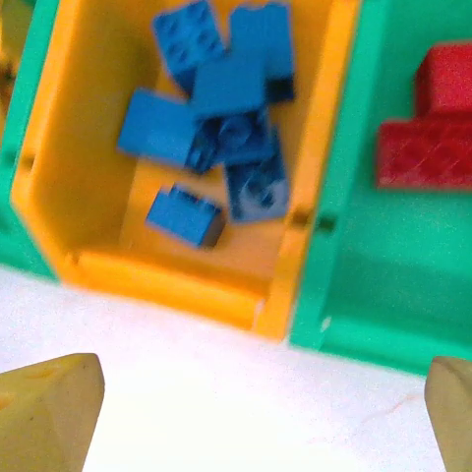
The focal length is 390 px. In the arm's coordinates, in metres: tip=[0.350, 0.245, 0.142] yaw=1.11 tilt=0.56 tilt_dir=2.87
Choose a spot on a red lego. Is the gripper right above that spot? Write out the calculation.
Red lego: pixel (424, 154)
Going straight down, the gripper lands at: (285, 326)
Offset right in the picture: about 0.068 m
Offset up in the picture: about 0.082 m
Picture right, in the arm's axes = (cos(yaw), sin(yaw)) = (cos(1.11), sin(1.11)) = (0.445, 0.896)
Picture up, in the arm's axes = (-sin(yaw), cos(yaw)) = (-0.896, 0.445)
Move = offset right * picture right + offset up * picture up = 0.068 * (0.445, 0.896) + 0.082 * (-0.896, 0.445) = (-0.043, 0.097) m
Goal = tip + move = (0.350, 0.245) + (-0.043, 0.097) = (0.307, 0.342) m
Length of the move = sqrt((-0.043)^2 + 0.097^2) = 0.106 m
Lined up (within 0.02 m)? 0.106 >= 0.02, so no
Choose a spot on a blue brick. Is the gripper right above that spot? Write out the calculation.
Blue brick: pixel (186, 31)
Going straight down, the gripper lands at: (285, 326)
Offset right in the picture: about -0.048 m
Offset up in the picture: about 0.141 m
Picture right, in the arm's axes = (cos(yaw), sin(yaw)) = (cos(1.11), sin(1.11)) = (0.445, 0.896)
Picture up, in the arm's axes = (-sin(yaw), cos(yaw)) = (-0.896, 0.445)
Move = offset right * picture right + offset up * picture up = -0.048 * (0.445, 0.896) + 0.141 * (-0.896, 0.445) = (-0.148, 0.020) m
Goal = tip + move = (0.350, 0.245) + (-0.148, 0.020) = (0.202, 0.265) m
Length of the move = sqrt((-0.148)^2 + 0.020^2) = 0.149 m
Lined up (within 0.02 m)? 0.149 >= 0.02, so no
